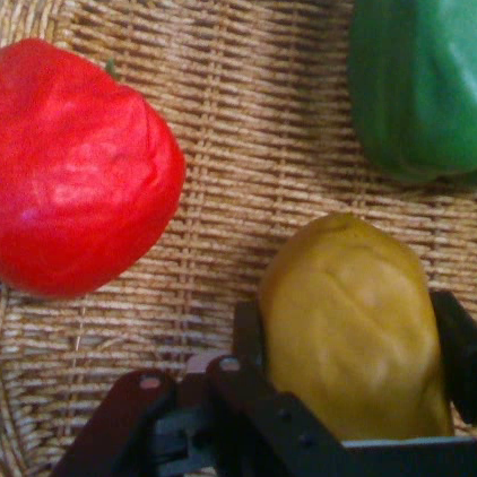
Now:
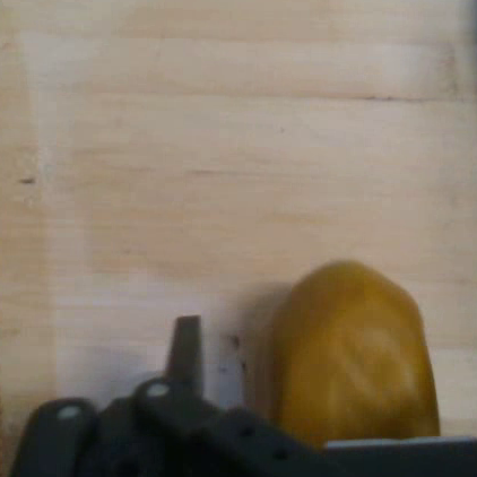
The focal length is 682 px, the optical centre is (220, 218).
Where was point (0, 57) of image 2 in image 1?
out of view
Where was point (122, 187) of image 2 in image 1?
out of view
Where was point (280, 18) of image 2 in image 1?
out of view
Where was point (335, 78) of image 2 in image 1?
out of view
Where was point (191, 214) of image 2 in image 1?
out of view
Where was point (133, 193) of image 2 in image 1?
out of view
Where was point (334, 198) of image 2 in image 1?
out of view
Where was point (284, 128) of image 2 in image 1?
out of view
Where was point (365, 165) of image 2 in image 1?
out of view
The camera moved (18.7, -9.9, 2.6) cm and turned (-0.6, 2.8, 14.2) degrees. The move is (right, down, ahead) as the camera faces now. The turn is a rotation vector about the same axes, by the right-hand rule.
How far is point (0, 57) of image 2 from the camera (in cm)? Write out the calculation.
Same point in image 1: out of view, so can't triangulate
Estimated depth ≈ 26.7 cm
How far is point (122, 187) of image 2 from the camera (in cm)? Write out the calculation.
Same point in image 1: out of view, so can't triangulate
Estimated depth ≈ 25.6 cm
